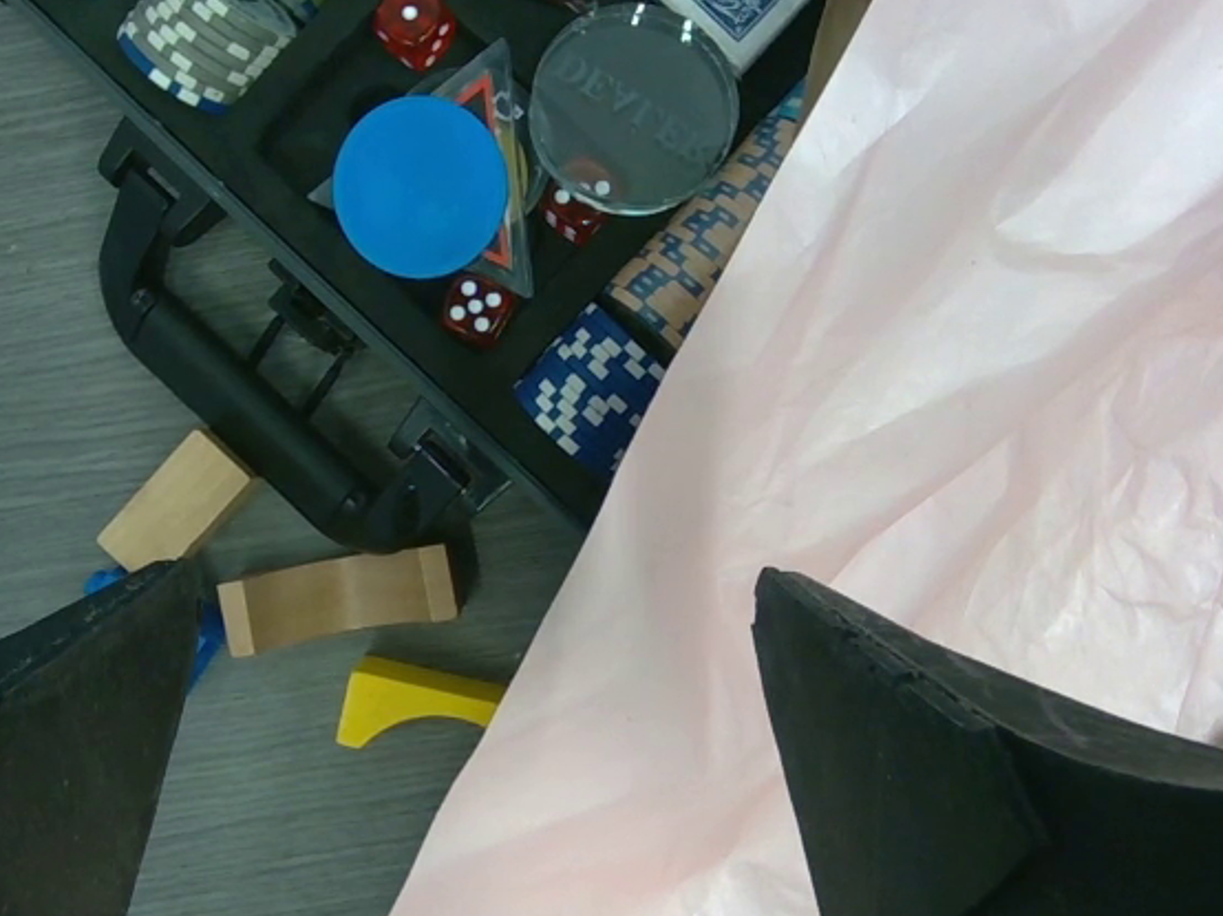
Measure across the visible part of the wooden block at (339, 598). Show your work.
Actual span: about 7.5 cm
Edge pixels: (226, 618), (450, 579)
Span in the image = sqrt((450 - 226)^2 + (618 - 579)^2) = 227 px
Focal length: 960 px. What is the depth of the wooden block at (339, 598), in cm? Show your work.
Depth = focal length * actual span / span in the image = 960 * 7.5 / 227 = 31.7 cm
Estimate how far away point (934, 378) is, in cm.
21.2
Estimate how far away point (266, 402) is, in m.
0.307
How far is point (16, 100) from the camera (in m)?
0.331
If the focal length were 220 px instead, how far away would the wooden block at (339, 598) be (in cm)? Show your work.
Depth = focal length * actual span / span in the image = 220 * 7.5 / 227 = 7.3 cm
